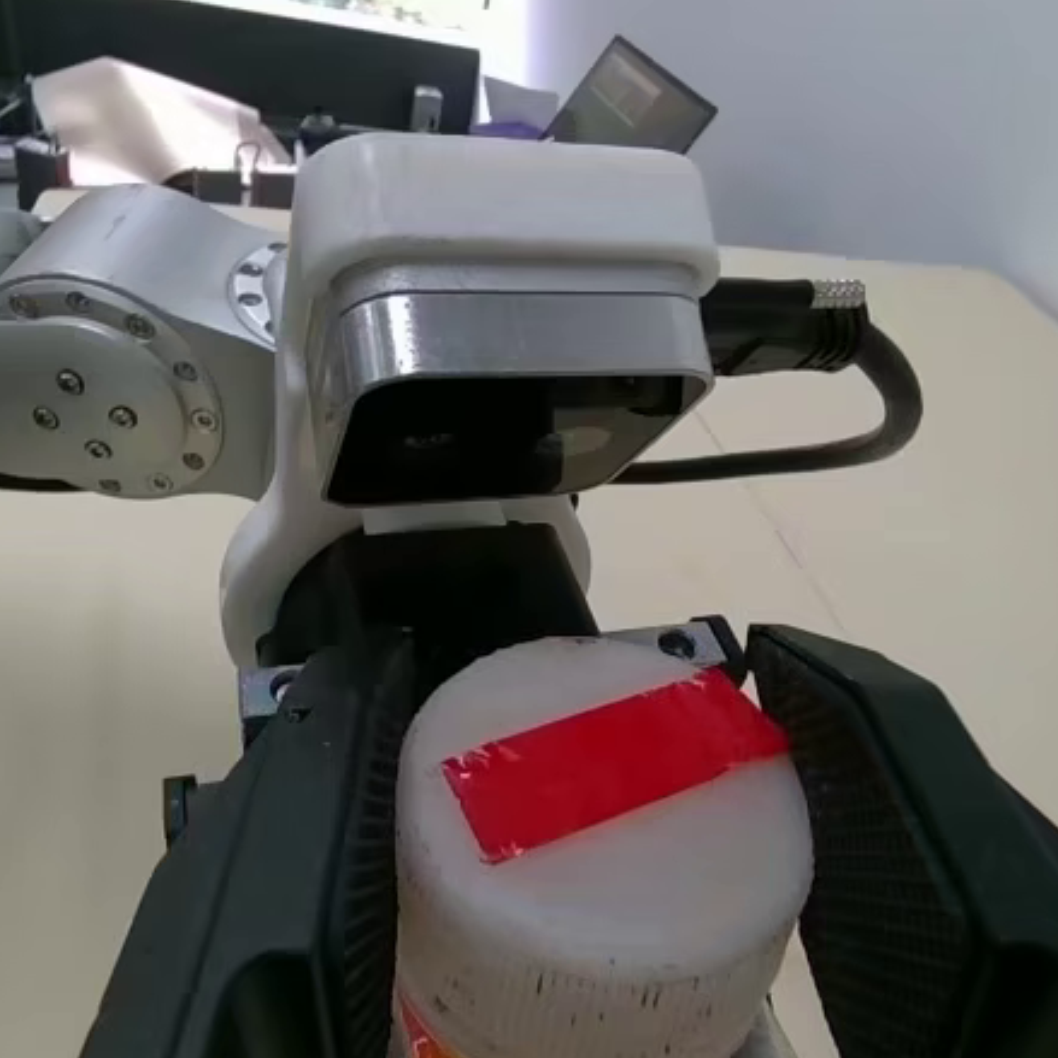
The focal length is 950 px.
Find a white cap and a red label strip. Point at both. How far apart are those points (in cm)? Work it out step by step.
White cap: at (598, 967), depth ≈ 7.2 cm
Red label strip: at (533, 786), depth ≈ 8.2 cm
Gap in the image plane ≈ 1.3 cm
Depth gap = 8.2 − 7.2 = 1.0 cm
Total distance = √(gap in the image plane² + depth gap²) = √(1.3² + 1.0²) = 1.6 cm
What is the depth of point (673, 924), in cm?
7.5
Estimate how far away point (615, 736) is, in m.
0.087
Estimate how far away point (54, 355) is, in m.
0.185
